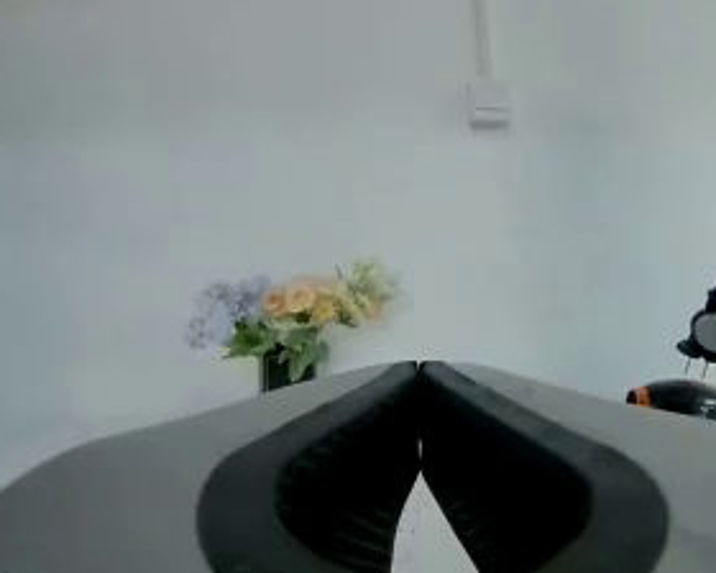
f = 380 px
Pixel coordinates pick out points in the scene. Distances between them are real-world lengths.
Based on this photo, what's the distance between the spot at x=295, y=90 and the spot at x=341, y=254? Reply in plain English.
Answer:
Just about 37.2 cm.
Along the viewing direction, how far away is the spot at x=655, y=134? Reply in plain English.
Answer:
Roughly 67.9 cm from the viewpoint.
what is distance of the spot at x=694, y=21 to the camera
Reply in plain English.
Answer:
About 62.4 cm from the camera.
